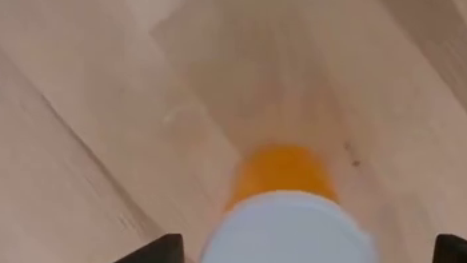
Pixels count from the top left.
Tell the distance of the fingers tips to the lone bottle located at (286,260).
My estimate: 0.8cm.
